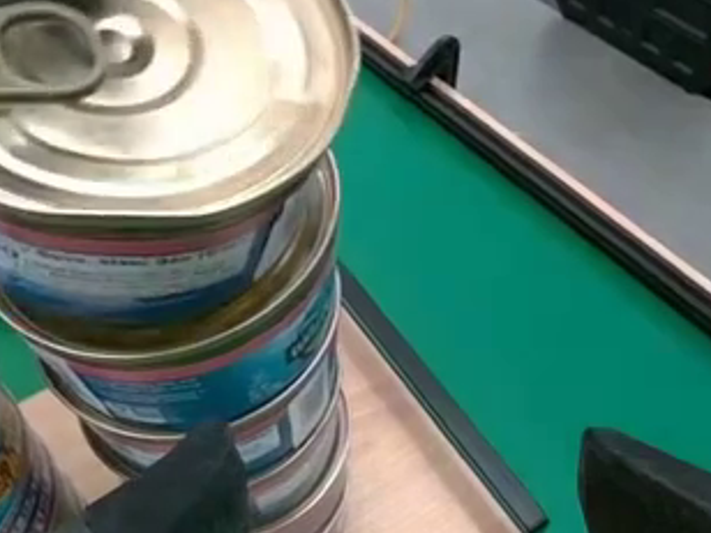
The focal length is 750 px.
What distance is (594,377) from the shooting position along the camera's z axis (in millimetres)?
550

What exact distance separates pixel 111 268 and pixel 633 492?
92 mm

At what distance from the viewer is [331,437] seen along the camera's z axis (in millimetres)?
245

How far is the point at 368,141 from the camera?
714 millimetres

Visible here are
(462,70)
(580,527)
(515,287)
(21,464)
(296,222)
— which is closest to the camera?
(296,222)

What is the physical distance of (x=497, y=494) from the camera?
12.63 inches

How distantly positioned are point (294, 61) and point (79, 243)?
0.168 ft

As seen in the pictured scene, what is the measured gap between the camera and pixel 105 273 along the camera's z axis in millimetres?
133

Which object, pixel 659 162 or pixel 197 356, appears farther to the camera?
pixel 659 162

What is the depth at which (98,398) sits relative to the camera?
0.178 meters

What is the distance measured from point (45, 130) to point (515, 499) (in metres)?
0.248

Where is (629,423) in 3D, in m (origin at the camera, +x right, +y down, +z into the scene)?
(0.195, 0.112, 0.526)

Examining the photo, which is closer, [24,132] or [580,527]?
[24,132]

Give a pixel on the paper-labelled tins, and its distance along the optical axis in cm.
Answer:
(102, 160), 12.7 cm

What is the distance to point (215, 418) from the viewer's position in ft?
0.607

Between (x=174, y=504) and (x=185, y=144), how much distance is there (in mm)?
72

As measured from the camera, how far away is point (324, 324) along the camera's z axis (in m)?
0.192

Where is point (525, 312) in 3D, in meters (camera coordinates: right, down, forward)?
(0.133, 0.037, 0.588)
